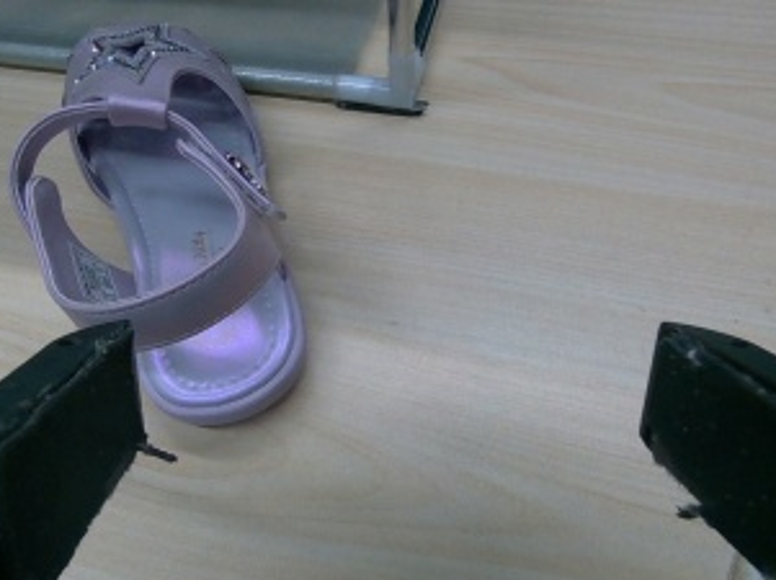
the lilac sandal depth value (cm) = 15.8
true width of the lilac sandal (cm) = 6.4
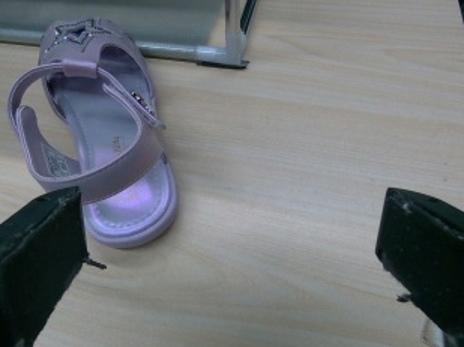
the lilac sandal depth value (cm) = 16.0
